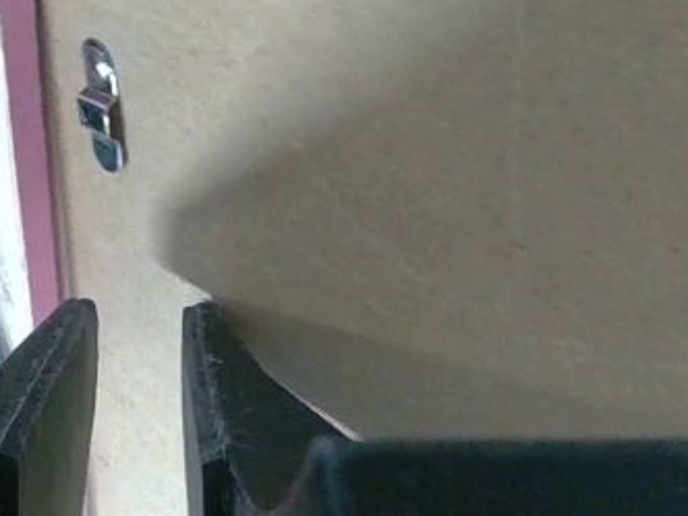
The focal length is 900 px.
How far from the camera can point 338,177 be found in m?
0.114

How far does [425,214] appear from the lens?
108 millimetres

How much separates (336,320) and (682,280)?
0.049 meters

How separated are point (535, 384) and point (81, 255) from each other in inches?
3.61

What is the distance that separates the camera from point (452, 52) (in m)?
0.095

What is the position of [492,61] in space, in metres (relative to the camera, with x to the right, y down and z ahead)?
(0.014, -0.020, 0.092)

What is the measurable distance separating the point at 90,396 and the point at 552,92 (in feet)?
0.270

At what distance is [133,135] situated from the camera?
0.448 feet

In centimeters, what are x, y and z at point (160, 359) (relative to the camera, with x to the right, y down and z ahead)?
(-3.5, 1.9, 16.7)

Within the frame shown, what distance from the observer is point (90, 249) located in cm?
16.3

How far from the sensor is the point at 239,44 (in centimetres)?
11.3

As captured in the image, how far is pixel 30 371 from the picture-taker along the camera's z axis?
0.102 meters

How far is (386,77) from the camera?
10.1 centimetres

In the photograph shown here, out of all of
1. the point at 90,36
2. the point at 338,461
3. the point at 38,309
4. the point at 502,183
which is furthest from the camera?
the point at 38,309

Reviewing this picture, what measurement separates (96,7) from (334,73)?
0.140ft

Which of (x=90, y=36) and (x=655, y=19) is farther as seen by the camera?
(x=90, y=36)

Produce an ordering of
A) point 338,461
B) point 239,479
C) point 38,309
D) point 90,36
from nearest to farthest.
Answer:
point 338,461 < point 239,479 < point 90,36 < point 38,309

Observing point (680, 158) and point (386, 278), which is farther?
point (386, 278)

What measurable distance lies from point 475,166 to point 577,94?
1.5 centimetres

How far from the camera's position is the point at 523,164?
97 millimetres

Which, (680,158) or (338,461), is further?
(680,158)

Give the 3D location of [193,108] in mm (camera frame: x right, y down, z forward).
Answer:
(-21, -21, 125)
